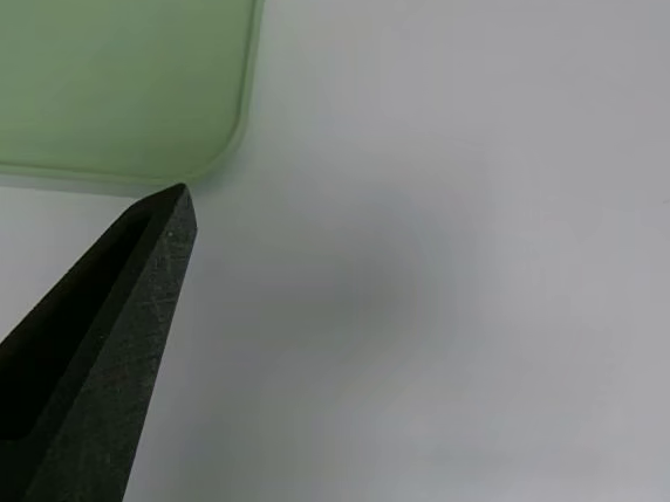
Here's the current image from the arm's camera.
### Where along the depth axis is the spot at pixel (x=148, y=125), counting from the camera? Tell me briefly.
From the lens, the spot at pixel (x=148, y=125) is about 349mm away.

### distance camera the spot at pixel (x=407, y=284)
Tell me briefly.
The z-distance from the camera to the spot at pixel (x=407, y=284) is 327mm.

### what depth is the spot at pixel (x=460, y=280) at
Tell me briefly.
In this image, the depth of the spot at pixel (x=460, y=280) is roughly 326mm.

### Could you estimate how far the spot at pixel (x=501, y=11) is from the camera? Tell me briefly.
The spot at pixel (x=501, y=11) is at a depth of 349mm.

### the camera and the spot at pixel (x=503, y=155) less than 730mm apart? Return a boolean.
true

